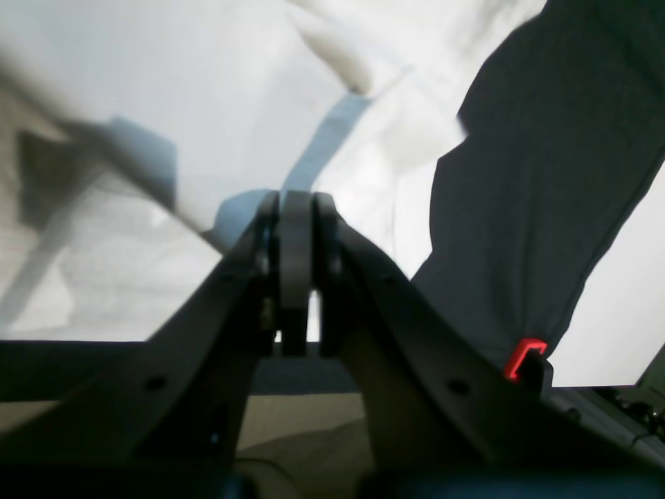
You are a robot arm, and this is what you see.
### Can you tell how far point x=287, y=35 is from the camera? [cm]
15.3 cm

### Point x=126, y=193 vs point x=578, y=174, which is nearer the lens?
point x=126, y=193

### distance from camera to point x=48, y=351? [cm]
16.2 cm

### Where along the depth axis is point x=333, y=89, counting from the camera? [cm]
17.2 cm

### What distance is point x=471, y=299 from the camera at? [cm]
29.1 cm

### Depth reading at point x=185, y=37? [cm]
13.6 cm

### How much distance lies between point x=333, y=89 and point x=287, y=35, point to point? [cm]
3.0 cm

